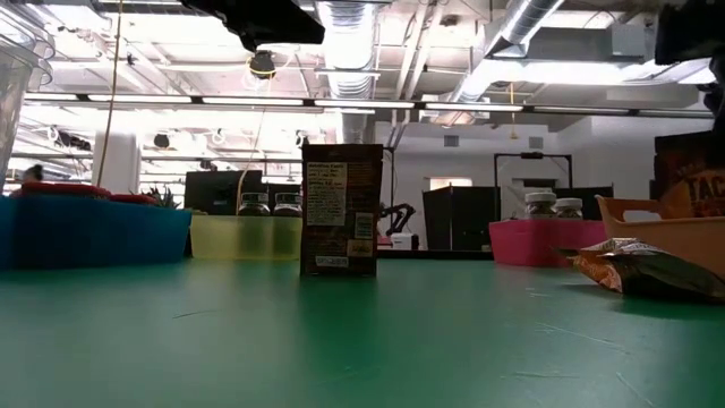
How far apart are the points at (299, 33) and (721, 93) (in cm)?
39.9
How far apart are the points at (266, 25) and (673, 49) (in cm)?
37.8
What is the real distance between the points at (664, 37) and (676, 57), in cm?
4.2
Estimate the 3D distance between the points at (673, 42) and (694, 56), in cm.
3.9
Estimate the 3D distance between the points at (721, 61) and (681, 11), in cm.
5.6
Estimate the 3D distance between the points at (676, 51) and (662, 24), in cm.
3.6
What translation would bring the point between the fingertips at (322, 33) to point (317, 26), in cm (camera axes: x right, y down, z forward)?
-0.3, -0.1, -1.3
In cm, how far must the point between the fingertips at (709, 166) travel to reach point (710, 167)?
2.0
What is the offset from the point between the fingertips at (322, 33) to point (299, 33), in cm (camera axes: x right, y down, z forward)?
-2.3, 0.7, -1.6
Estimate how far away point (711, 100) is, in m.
0.33
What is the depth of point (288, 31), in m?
0.39
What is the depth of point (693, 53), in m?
0.33
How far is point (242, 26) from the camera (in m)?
0.41
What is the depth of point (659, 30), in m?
0.32
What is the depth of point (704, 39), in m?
0.31
